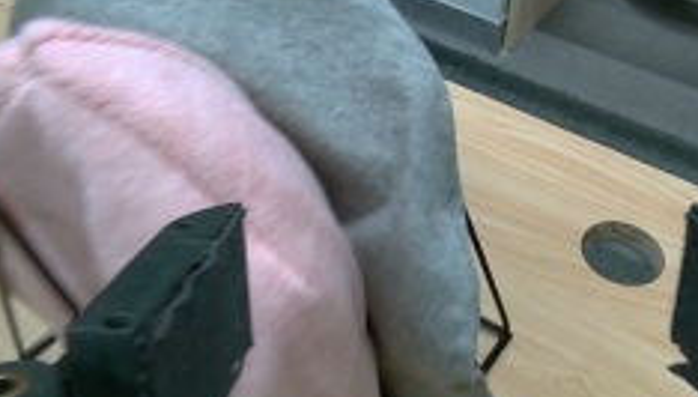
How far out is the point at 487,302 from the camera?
350 mm

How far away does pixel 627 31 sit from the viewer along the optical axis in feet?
5.204

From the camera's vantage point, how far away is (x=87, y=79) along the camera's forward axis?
155mm

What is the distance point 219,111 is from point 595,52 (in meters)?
1.540

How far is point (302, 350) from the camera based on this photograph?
0.179m

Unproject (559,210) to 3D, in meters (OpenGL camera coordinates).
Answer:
(0.133, -0.008, -0.398)

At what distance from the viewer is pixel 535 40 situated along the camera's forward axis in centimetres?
156.9

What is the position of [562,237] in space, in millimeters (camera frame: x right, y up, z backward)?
(129, -23, -382)

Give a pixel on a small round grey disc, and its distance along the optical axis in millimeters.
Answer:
(621, 252), 382 millimeters

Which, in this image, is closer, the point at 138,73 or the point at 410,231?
the point at 138,73

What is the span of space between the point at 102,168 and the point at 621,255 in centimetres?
31.5

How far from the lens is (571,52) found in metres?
1.532

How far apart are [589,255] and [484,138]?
11.4 cm

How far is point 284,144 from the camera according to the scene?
18.0 cm

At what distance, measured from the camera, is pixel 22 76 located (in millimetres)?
157

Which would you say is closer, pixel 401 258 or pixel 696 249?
pixel 696 249

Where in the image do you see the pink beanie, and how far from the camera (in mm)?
(117,171), 158 mm

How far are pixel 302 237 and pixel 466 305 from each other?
66mm

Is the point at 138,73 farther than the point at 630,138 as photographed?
No
